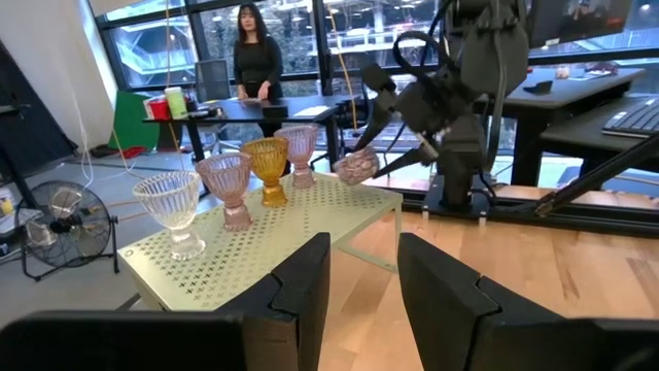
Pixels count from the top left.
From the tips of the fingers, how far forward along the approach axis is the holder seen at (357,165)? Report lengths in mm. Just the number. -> 350
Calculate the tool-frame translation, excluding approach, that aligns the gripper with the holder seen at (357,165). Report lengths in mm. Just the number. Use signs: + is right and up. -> [23, -72]
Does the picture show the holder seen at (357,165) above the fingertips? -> yes
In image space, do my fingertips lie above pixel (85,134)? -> no
